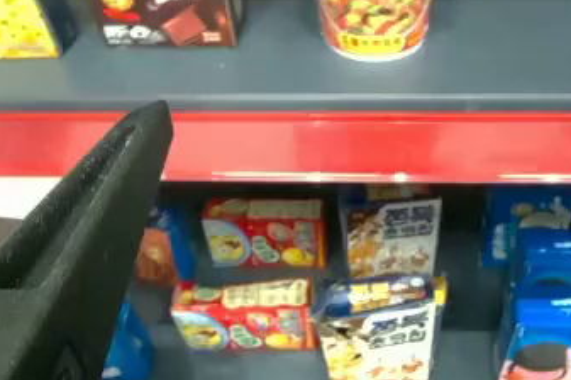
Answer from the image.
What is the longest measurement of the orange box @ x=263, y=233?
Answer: Roughly 14.2 cm.
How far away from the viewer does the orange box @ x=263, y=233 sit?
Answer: 66.0 cm or so.
